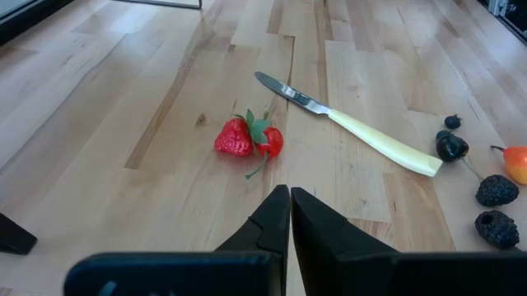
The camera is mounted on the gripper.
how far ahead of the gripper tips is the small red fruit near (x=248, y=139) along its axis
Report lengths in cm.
12 cm

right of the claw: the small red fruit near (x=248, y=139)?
no

